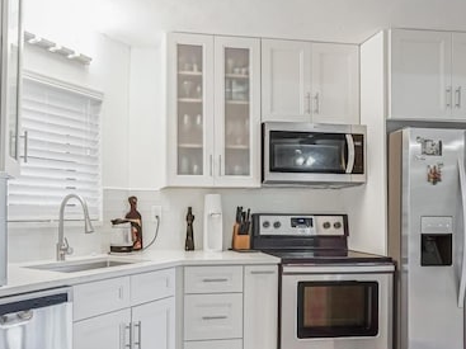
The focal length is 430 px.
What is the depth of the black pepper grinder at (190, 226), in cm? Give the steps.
Endpoints: (190, 206), (189, 251)
Physical size ≈ 34.1 cm
Apparent size = √((190 - 189)² + (251 - 206)²) = 45 px
Depth = focal length × physical size / apparent size = 430 × 34.1 / 45 = 325.8 cm
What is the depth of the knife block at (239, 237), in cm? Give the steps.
Endpoints: (236, 222), (236, 250)
Physical size ≈ 21.1 cm
Apparent size = 250 - 222 = 28 px
Depth = focal length × physical size / apparent size = 430 × 21.1 / 28 = 324.0 cm
